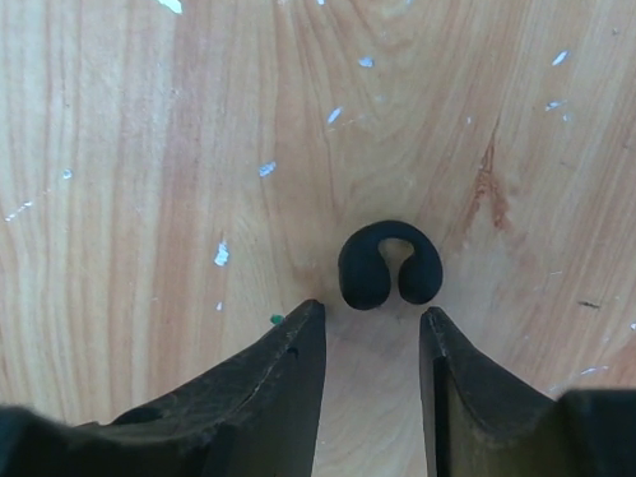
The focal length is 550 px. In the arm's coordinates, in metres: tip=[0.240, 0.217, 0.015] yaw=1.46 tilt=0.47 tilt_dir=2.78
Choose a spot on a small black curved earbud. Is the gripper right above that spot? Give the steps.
Small black curved earbud: pixel (362, 264)
Going straight down, the gripper lands at: (370, 313)
Gap right in the image ≈ -0.002 m
Gap up in the image ≈ 0.015 m
Image right, in the arm's axes = (cos(yaw), sin(yaw)) = (cos(1.46), sin(1.46)) = (0.111, 0.994)
Image up, in the arm's axes = (-sin(yaw), cos(yaw)) = (-0.994, 0.111)
Move = gap right × image right + gap up × image up = -0.002 × (0.111, 0.994) + 0.015 × (-0.994, 0.111) = (-0.015, 0.000) m
New position = tip + move = (0.240, 0.217) + (-0.015, 0.000) = (0.225, 0.217) m
Distance to move = √((-0.015)² + 0.000²) = 0.015 m
Lined up (within 0.02 m)? 0.015 < 0.02, so yes
